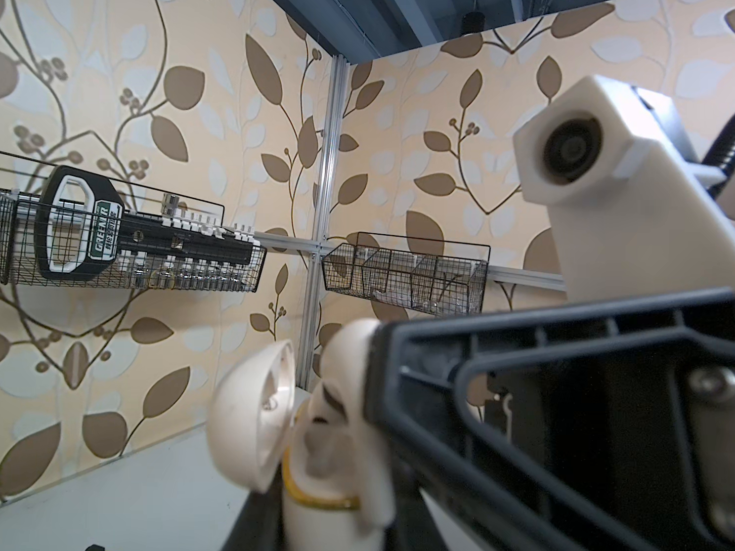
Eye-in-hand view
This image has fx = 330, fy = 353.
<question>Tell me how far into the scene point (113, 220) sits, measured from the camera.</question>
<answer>About 406 millimeters</answer>
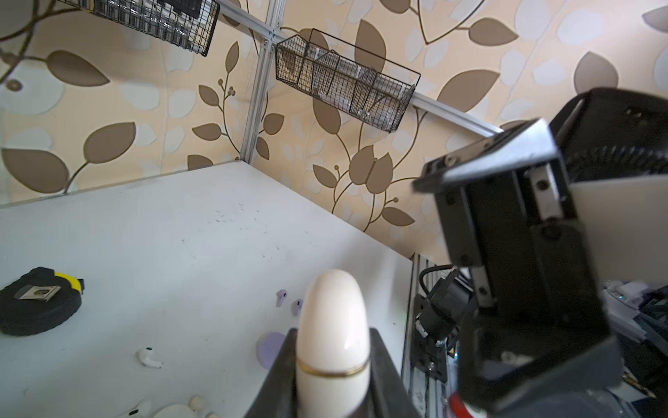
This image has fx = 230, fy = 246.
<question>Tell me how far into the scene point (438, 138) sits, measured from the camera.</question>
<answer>About 681 millimeters</answer>
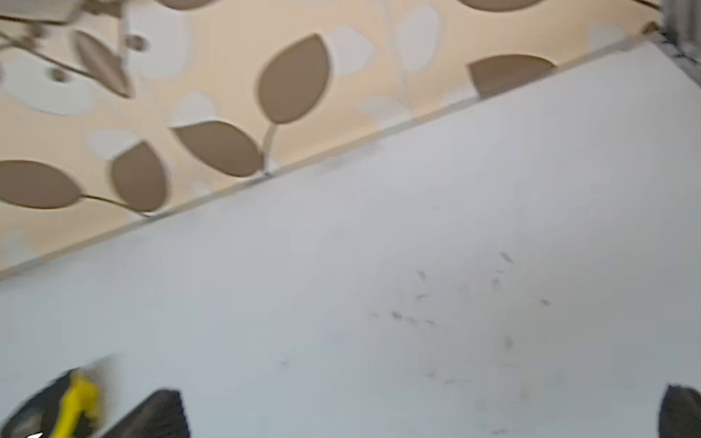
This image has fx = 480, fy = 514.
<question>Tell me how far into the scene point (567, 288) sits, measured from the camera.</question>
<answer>About 348 millimeters</answer>
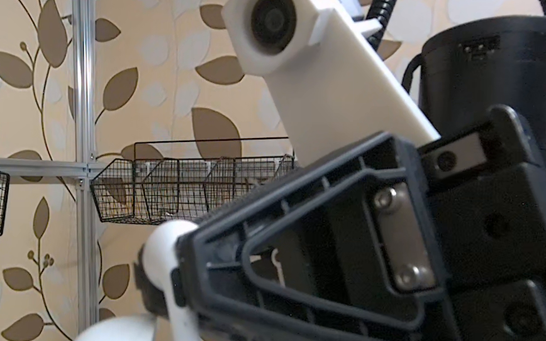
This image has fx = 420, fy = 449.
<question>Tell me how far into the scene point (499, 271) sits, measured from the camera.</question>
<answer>About 123 millimeters</answer>
